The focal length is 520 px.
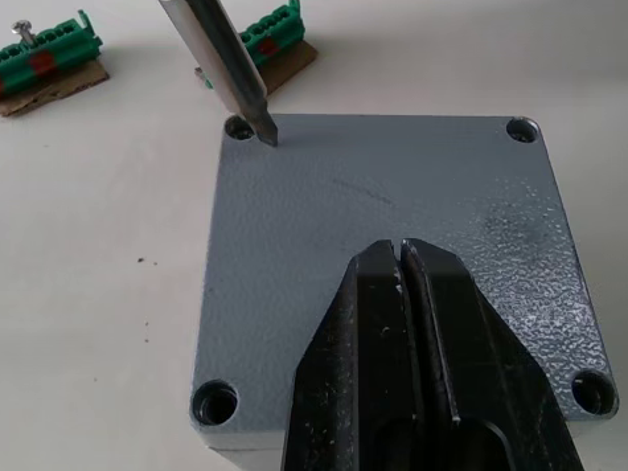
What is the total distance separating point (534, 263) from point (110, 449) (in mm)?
117

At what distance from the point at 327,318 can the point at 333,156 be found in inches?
1.90

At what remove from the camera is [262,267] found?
0.104 metres

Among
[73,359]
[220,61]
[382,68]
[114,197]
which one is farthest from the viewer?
[382,68]

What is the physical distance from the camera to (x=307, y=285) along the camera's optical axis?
10.2cm

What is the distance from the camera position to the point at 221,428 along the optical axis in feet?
0.291

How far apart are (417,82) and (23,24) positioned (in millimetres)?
149

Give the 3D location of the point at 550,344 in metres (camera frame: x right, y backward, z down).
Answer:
(0.044, -0.094, 0.020)

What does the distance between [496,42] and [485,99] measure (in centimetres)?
3.6

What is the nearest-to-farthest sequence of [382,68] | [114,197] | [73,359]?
[73,359], [114,197], [382,68]

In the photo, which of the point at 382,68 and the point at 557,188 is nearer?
the point at 557,188

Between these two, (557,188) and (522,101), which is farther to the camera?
(522,101)

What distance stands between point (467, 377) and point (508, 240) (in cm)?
5.3

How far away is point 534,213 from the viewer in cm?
11.1

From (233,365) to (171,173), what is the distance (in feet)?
0.362

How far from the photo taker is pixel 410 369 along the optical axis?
6.5 cm

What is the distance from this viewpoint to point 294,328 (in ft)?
0.318

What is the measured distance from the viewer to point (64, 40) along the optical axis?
0.653 feet

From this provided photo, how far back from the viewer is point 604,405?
0.287 feet

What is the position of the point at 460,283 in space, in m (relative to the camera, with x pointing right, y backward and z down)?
(0.024, -0.083, 0.008)

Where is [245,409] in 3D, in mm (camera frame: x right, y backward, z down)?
(-11, -90, 29)

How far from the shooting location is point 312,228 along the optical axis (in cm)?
11.0
